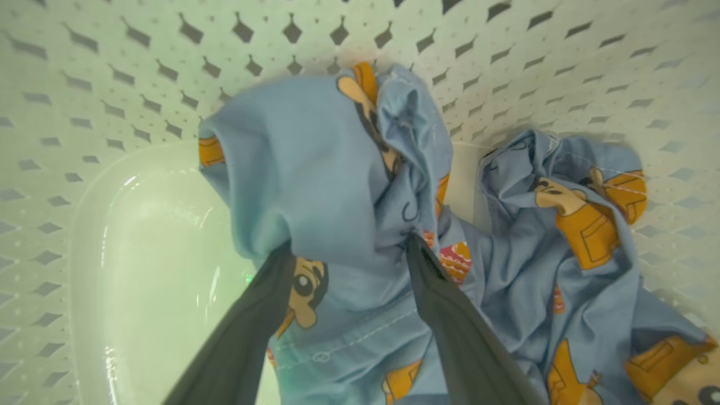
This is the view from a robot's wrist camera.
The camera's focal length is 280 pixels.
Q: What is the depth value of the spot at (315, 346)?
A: 10.0 cm
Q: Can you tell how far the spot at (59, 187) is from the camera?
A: 9.3 cm
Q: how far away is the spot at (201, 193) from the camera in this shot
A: 12.1 cm
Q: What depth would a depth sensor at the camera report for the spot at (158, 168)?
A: 11.3 cm
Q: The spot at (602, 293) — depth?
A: 10.8 cm
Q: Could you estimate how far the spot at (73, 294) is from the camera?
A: 10.8 cm
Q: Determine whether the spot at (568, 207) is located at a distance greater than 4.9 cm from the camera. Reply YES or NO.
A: YES
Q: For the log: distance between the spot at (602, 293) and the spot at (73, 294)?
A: 21.5 cm
